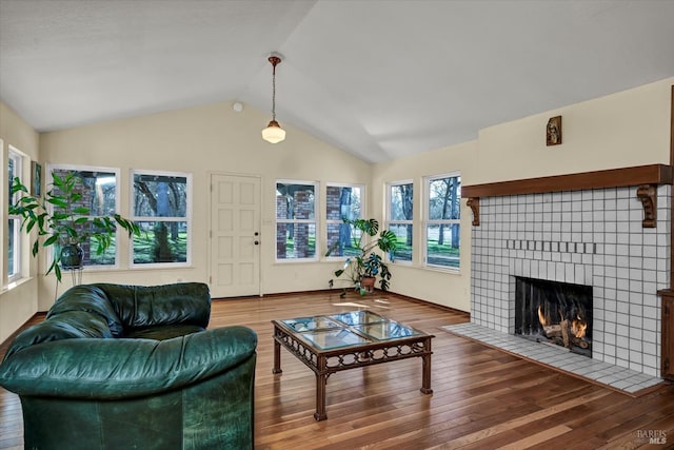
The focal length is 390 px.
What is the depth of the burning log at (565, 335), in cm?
383.6
